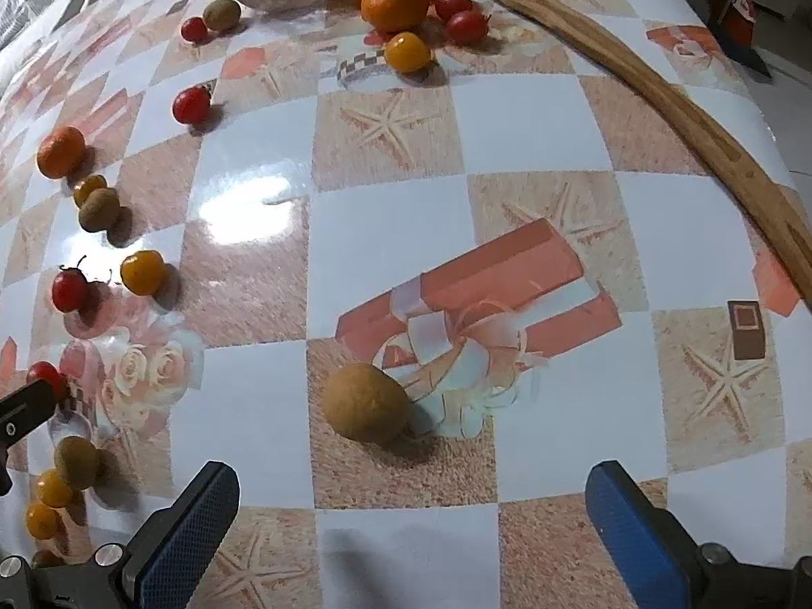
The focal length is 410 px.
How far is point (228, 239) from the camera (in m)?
0.166
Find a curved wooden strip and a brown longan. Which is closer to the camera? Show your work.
Curved wooden strip: pixel (655, 89), depth ≈ 14.5 cm
Brown longan: pixel (365, 403), depth ≈ 12.3 cm
Compare the depths: 12.3 < 14.5
Closer: brown longan
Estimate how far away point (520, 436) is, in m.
0.137
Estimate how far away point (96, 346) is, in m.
0.165
